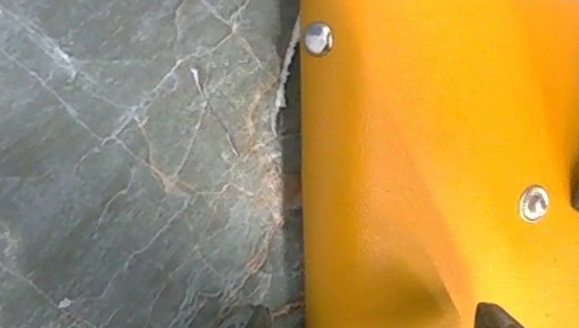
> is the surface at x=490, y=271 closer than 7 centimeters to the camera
nope
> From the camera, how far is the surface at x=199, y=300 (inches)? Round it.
The surface at x=199, y=300 sits about 6 inches away.
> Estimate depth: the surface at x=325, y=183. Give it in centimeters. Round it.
Its depth is about 15 centimeters.
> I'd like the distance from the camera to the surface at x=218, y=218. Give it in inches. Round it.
Depth: 6 inches.
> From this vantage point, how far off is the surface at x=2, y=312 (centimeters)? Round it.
The depth is 14 centimeters.
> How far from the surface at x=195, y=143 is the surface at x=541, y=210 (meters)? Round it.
About 0.08 meters, straight-line.
